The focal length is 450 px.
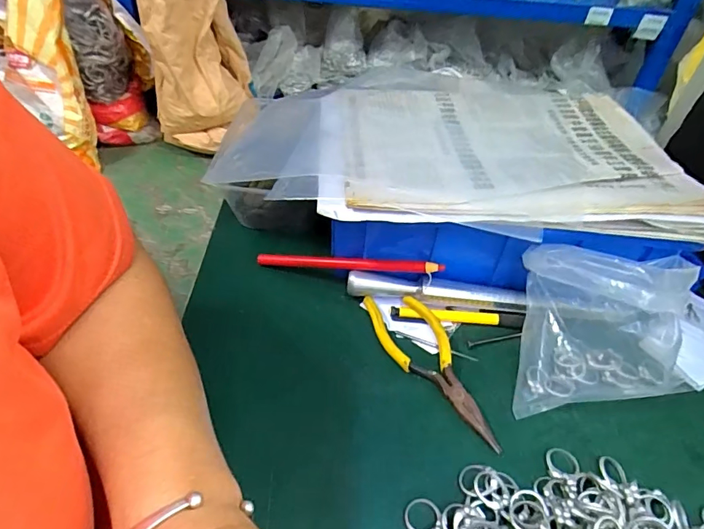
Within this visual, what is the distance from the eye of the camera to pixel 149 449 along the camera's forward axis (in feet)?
0.65

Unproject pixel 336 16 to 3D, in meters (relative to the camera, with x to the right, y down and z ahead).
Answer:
(-0.059, -0.980, 1.785)

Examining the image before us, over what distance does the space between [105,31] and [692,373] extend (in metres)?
2.42

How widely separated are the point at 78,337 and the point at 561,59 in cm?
166.8

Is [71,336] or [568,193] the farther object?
[568,193]

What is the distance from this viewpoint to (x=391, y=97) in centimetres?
44.0

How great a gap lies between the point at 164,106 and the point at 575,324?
186.8 centimetres

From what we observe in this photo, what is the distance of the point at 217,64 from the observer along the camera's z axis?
1.90 m

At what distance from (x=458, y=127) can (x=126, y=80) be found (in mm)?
2086

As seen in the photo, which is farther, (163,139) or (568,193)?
(163,139)

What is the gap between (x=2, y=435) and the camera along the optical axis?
15.9 centimetres

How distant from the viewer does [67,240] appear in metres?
0.21

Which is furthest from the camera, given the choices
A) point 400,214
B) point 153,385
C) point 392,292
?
point 392,292

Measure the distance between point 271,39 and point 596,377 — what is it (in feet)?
6.49

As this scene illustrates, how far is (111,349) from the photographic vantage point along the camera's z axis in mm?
233

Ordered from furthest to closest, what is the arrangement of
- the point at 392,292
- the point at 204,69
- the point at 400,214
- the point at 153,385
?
the point at 204,69
the point at 392,292
the point at 400,214
the point at 153,385

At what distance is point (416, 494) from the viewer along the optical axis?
0.28 meters

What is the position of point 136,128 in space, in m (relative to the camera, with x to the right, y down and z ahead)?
(-0.972, -0.610, 2.032)

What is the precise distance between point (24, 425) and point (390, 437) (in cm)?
20.7

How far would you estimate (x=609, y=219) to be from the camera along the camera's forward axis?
0.32m

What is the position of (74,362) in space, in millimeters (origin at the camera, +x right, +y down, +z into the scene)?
(-141, 50, 229)

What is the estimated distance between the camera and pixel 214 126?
1.81 metres

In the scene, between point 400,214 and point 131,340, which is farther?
point 400,214
